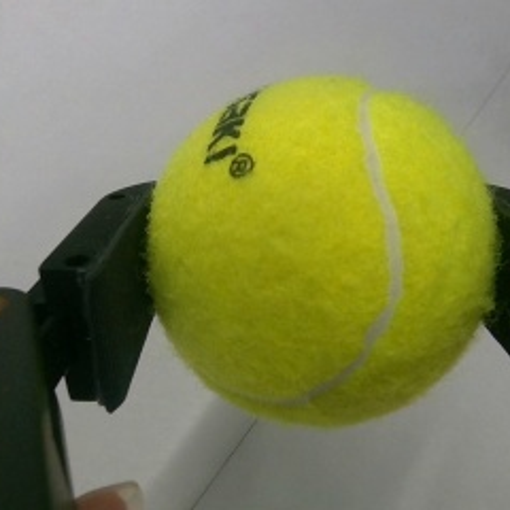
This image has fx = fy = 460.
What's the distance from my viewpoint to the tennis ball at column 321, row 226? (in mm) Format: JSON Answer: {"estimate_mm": 74}
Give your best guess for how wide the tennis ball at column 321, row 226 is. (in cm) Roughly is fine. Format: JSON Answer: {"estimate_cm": 7}
